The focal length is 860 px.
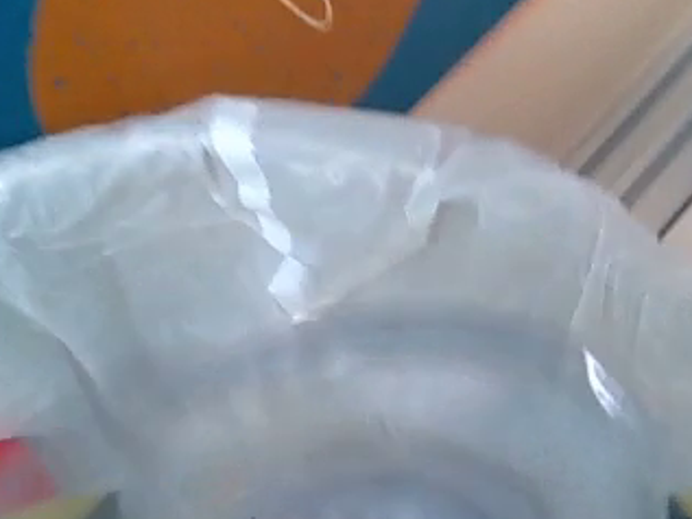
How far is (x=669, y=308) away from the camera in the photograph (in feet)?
0.492

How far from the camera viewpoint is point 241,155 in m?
0.183

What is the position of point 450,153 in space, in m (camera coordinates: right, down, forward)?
(0.021, -0.021, 0.168)

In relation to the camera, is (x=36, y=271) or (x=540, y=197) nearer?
(x=540, y=197)

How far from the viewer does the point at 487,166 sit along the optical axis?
0.164m

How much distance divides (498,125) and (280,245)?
0.256 m

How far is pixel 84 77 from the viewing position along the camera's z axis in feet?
0.749

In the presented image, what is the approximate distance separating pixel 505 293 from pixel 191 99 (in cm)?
12.9

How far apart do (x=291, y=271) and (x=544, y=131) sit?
312 millimetres

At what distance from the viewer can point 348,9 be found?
0.291 m

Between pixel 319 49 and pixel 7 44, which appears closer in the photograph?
pixel 7 44

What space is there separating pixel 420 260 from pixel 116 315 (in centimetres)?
8.5

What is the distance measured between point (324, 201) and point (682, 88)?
0.396 m

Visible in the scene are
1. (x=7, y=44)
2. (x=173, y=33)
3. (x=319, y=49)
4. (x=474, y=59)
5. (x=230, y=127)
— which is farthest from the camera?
(x=474, y=59)

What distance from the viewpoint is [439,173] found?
169 mm

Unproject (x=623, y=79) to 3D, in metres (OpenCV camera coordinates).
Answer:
(0.172, -0.112, 0.522)

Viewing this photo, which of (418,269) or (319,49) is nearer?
(418,269)

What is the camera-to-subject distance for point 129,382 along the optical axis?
24.2cm

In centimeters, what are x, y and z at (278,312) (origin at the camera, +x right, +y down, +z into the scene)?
(-1.7, 1.3, 21.9)

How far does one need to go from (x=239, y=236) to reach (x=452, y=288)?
51 millimetres

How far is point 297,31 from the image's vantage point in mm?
279

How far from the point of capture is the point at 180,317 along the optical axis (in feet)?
0.745

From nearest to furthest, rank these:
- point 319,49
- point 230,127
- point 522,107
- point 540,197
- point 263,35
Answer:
1. point 540,197
2. point 230,127
3. point 263,35
4. point 319,49
5. point 522,107
